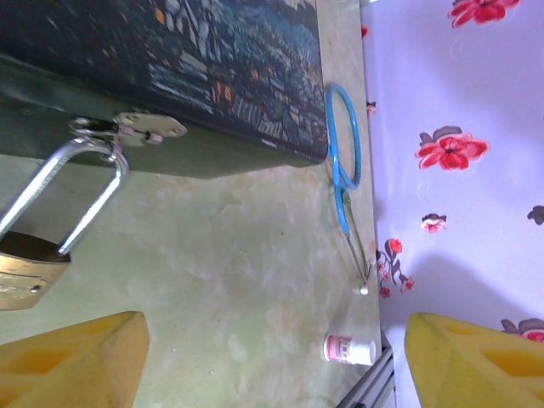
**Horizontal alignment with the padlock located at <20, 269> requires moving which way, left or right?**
left

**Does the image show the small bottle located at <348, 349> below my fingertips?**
yes

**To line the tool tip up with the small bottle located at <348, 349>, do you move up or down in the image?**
down

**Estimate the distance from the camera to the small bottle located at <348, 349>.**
0.357 metres

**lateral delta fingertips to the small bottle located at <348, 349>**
right 0.077 metres

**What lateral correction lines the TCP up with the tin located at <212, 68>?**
left 0.022 metres

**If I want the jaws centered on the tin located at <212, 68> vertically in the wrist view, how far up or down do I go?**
up 0.058 metres

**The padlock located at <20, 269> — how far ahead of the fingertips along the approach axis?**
0.016 metres

